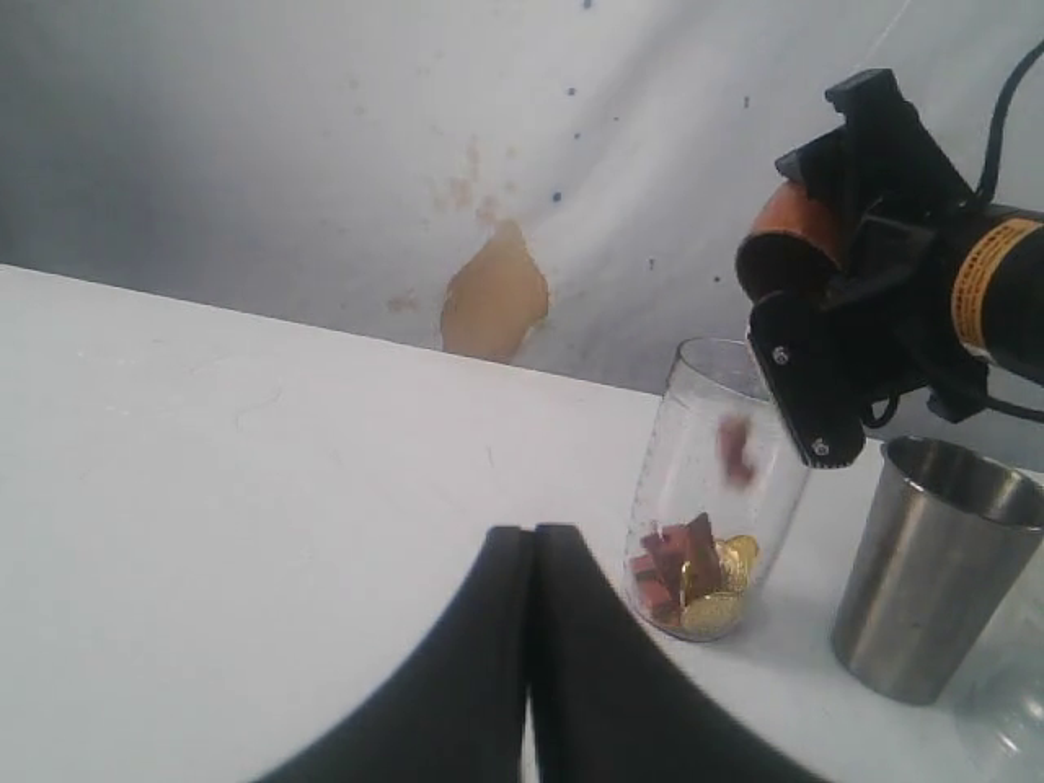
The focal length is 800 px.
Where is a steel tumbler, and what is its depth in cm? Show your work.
Pixel: (933, 563)
Endpoints: (904, 701), (974, 453)
Size in the image = √((974 - 904)² + (701 - 453)²) = 258 px
Real size ≈ 14.0 cm
Distance = focal length × real size / size in the image = 800 × 14.0 / 258 = 43.4 cm
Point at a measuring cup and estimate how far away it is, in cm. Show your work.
Pixel: (710, 491)
Endpoints: (641, 470), (794, 514)
Size in the image = √((794 - 641)² + (514 - 470)²) = 159 px
Real size ≈ 7.9 cm
Distance = focal length × real size / size in the image = 800 × 7.9 / 159 = 39.7 cm
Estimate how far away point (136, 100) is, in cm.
81.3
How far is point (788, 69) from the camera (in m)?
0.754
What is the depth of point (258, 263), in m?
0.876
